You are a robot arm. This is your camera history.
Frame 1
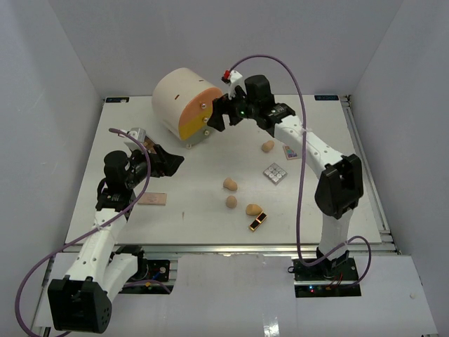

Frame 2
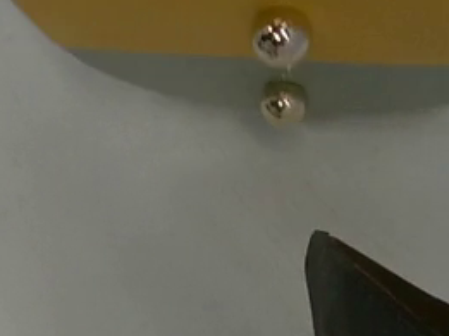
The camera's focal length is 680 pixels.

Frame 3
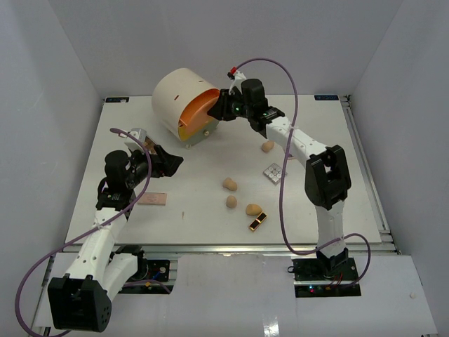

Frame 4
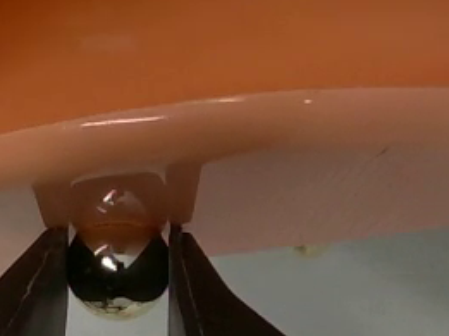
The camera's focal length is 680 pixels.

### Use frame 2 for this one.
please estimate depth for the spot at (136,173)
39.1 cm.

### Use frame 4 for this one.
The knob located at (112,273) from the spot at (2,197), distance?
2.9 cm.

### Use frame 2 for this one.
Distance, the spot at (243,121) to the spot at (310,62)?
10.1 cm.

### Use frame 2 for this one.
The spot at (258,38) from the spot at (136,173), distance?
16.0 cm.

